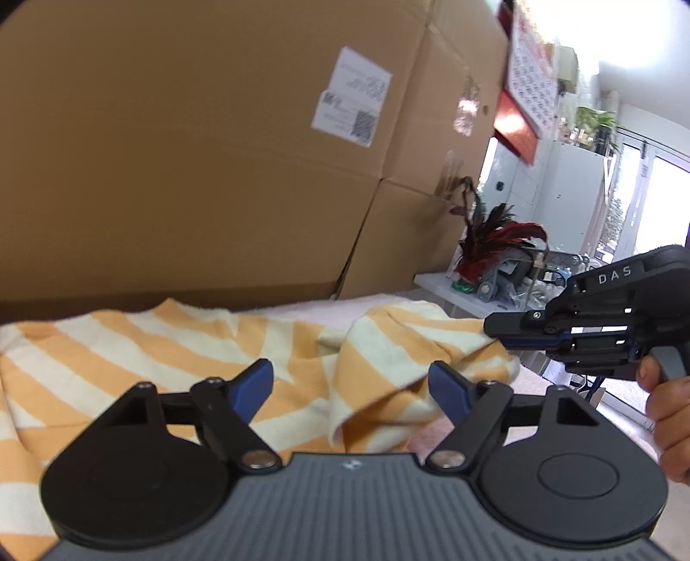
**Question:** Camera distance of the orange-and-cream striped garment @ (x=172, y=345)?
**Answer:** Estimated at 20.6 cm.

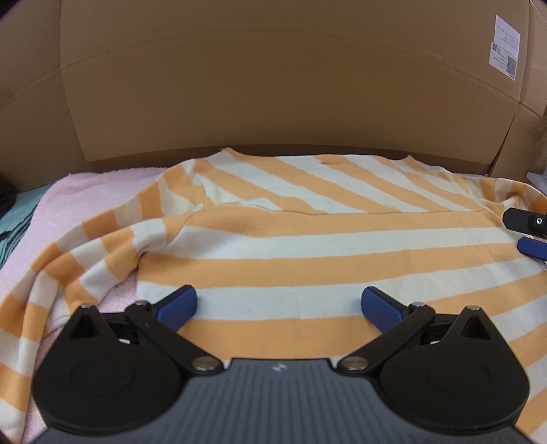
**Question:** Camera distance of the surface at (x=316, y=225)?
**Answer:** Estimated at 19.5 cm.

